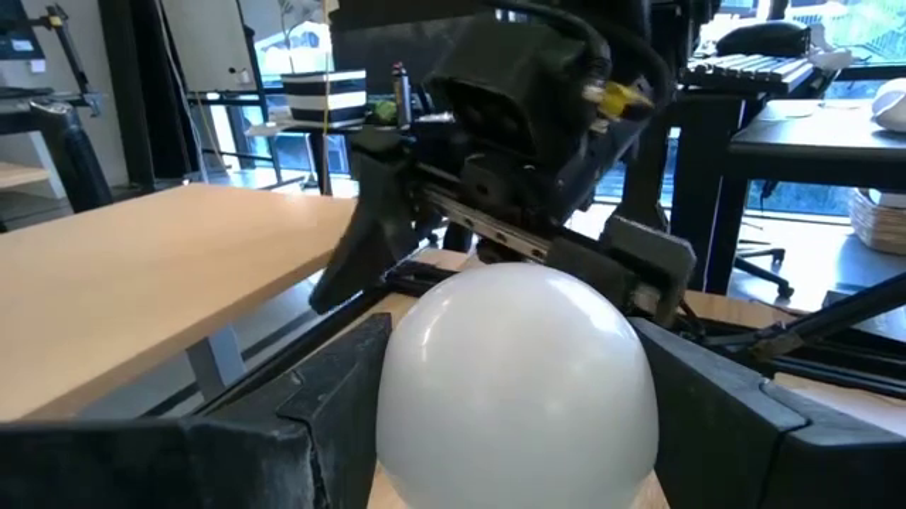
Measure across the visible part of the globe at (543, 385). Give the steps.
Actual span ≈ 5.2 cm
Edge pixels: (380, 385), (653, 385)
Span in the image = 653 − 380 = 273 px
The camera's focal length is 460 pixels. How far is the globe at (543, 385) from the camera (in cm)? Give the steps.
Depth = focal length × actual span ÷ span in the image = 460 × 5.2 ÷ 273 = 8.8 cm
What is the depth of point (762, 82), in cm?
50.4
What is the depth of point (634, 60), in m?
0.204
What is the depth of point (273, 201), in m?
0.894
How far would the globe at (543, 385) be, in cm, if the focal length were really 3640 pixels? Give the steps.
Depth = focal length × actual span ÷ span in the image = 3640 × 5.2 ÷ 273 = 69.3 cm
